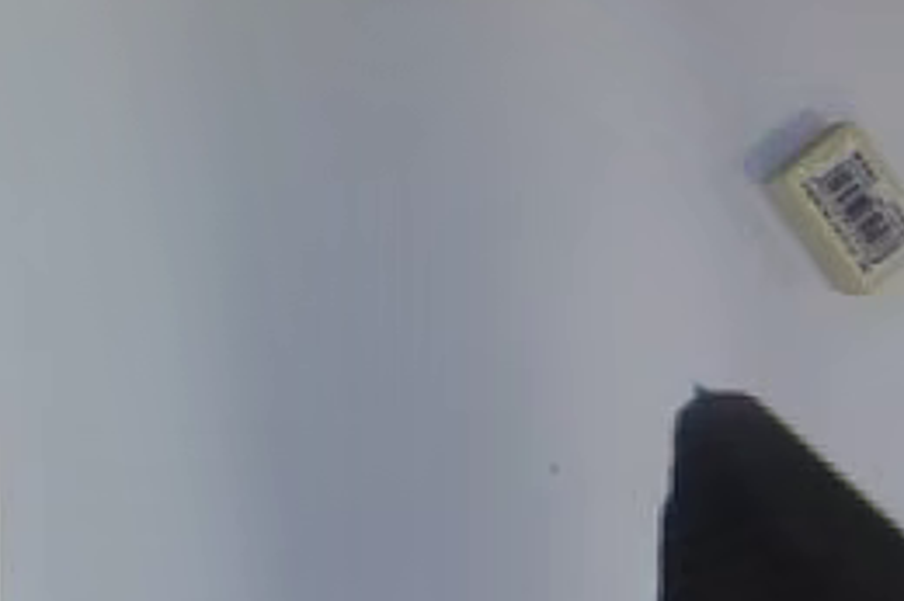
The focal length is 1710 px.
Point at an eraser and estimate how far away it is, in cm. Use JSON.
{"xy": [853, 206], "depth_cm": 36.9}
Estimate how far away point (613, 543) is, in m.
0.359
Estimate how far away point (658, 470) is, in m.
0.363
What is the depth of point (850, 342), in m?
0.376
